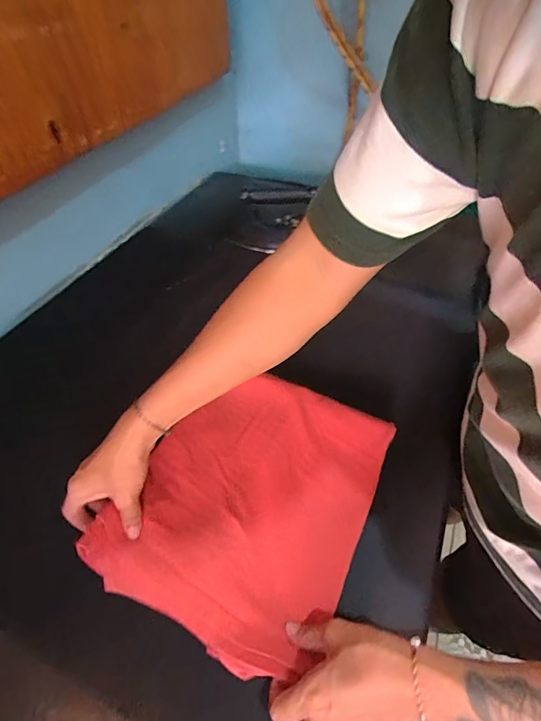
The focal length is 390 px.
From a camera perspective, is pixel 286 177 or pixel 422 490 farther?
pixel 286 177

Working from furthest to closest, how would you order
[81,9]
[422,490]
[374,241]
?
[81,9] → [422,490] → [374,241]

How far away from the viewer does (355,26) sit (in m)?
0.931

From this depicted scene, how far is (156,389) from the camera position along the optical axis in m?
0.396

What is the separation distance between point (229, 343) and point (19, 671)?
15.32 inches

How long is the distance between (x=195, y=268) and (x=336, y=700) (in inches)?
29.51

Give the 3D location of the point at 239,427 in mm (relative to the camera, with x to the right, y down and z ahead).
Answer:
(-44, 94, 548)

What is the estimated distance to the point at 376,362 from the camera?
2.414 ft

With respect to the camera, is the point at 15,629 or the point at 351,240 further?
the point at 15,629

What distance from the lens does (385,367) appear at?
0.732 meters

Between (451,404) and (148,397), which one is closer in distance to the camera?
(148,397)

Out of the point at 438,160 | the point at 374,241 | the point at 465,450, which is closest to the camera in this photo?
the point at 438,160

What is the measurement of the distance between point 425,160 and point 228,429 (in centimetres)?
40.1

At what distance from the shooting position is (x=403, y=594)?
1.426ft

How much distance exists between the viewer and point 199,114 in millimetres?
1039

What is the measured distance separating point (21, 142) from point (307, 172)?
1.225m

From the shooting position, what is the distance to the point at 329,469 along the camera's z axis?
1.670 ft

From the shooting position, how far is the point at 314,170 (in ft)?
5.062

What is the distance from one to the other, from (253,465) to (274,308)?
24.2 centimetres

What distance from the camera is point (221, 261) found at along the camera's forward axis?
2.811ft

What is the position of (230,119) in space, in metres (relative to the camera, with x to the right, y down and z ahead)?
(-0.121, -0.725, 1.172)

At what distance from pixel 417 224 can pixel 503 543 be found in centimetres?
38.1

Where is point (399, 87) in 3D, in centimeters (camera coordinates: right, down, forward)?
(8.0, -17.0, 24.3)
